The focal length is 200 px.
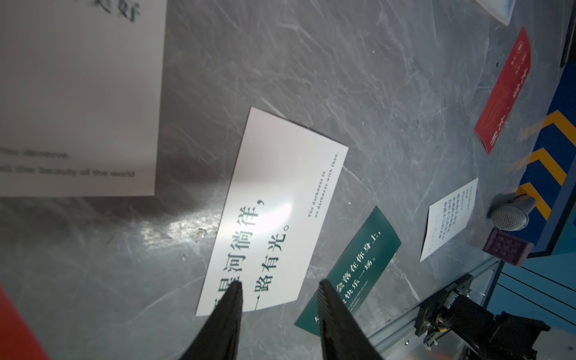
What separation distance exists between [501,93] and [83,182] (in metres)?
0.47

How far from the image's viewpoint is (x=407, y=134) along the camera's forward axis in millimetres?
211

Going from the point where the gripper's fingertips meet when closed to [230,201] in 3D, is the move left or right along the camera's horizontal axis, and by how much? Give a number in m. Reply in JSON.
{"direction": "left", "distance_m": 0.035}

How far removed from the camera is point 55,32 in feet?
0.26

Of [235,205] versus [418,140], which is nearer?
[235,205]

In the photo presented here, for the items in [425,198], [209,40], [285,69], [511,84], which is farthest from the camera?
[511,84]

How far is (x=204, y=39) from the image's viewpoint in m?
0.10

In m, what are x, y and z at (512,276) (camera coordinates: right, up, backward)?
(0.631, -0.255, -0.550)

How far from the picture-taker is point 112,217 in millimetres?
106

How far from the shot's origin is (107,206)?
10.3cm

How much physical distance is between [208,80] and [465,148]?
1.137 feet

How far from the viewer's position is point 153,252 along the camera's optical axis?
0.12 metres

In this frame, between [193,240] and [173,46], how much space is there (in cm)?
10.3

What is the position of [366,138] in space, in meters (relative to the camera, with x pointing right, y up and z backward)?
(0.077, 0.033, -0.183)

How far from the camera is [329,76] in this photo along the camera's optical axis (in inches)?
5.80

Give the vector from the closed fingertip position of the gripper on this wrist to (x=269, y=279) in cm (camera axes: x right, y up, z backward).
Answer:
(-1.1, -3.0, -7.5)

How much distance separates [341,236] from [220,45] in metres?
0.18

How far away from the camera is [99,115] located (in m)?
0.09

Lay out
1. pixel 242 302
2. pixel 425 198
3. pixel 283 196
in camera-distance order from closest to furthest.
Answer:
pixel 242 302 → pixel 283 196 → pixel 425 198

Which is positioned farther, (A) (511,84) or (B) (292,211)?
(A) (511,84)

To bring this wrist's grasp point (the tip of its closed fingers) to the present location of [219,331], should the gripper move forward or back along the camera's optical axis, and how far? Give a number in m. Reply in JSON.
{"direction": "back", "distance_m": 0.032}

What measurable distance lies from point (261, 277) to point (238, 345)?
6.3 centimetres

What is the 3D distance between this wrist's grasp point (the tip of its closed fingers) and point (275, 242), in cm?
6.8

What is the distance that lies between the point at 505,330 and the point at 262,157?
19.48 inches

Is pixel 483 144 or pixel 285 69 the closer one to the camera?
pixel 285 69

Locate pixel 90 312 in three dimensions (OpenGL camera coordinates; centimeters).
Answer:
(-10.7, -7.1, -11.2)

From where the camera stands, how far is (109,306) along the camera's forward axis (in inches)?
4.58
